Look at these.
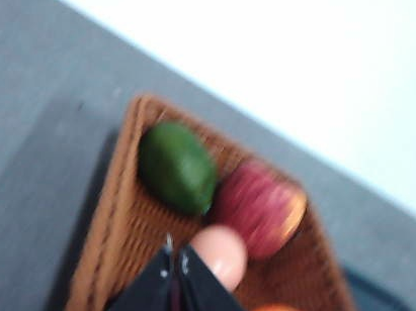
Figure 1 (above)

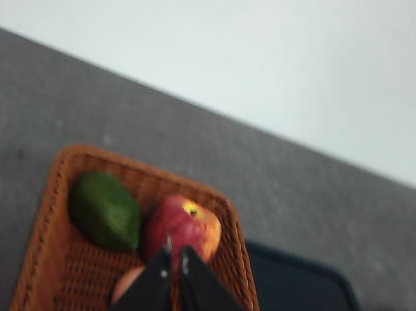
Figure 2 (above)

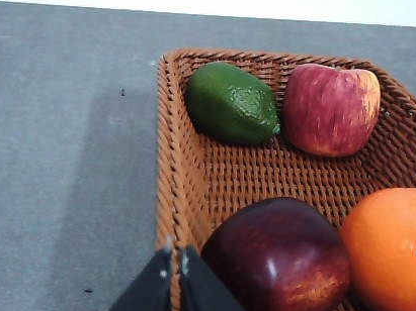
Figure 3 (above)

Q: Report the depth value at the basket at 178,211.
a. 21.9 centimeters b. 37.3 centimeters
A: a
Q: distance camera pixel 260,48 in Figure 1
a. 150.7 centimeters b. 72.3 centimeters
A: b
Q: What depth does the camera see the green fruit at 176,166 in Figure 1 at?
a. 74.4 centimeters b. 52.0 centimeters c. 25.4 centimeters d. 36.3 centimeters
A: d
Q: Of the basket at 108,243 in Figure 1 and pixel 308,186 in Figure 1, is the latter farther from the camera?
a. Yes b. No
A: a
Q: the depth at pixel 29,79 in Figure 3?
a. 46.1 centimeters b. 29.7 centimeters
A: a
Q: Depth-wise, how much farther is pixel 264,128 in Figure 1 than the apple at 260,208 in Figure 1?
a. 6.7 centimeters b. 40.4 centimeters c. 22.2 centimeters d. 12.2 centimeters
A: b
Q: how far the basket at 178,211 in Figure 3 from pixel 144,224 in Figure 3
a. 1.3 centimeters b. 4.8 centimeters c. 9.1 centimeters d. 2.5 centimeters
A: c
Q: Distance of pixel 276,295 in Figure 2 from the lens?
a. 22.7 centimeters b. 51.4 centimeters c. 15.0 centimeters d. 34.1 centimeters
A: b
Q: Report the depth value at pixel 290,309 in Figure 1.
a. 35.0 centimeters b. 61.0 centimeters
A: a
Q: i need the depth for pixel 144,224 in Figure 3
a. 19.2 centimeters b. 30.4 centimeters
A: b
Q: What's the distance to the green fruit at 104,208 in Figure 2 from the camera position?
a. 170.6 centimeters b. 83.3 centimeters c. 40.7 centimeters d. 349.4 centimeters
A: c
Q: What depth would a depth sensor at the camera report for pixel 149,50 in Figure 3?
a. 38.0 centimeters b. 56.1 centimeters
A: b
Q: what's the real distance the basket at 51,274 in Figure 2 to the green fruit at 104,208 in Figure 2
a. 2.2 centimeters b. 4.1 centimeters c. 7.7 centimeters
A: c
